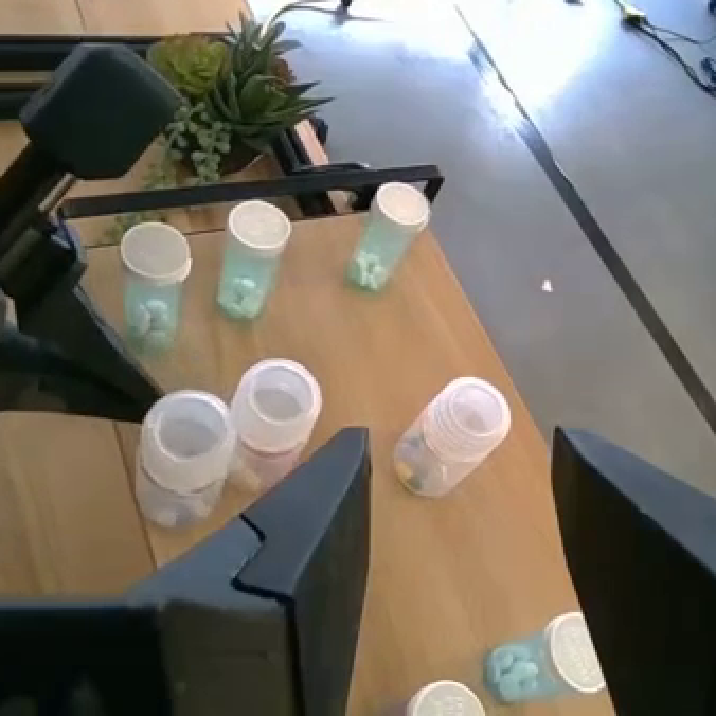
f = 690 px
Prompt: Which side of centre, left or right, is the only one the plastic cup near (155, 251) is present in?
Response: Left

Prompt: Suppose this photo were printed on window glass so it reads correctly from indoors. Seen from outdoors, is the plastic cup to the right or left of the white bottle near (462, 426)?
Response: Right

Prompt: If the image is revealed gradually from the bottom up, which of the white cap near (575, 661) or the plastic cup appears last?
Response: The plastic cup

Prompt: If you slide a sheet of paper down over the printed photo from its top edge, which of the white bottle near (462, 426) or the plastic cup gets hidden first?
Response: The plastic cup

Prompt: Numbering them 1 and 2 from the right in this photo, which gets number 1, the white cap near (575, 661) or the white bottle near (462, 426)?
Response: The white cap

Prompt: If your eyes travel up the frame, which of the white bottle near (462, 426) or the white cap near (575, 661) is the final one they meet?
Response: The white bottle

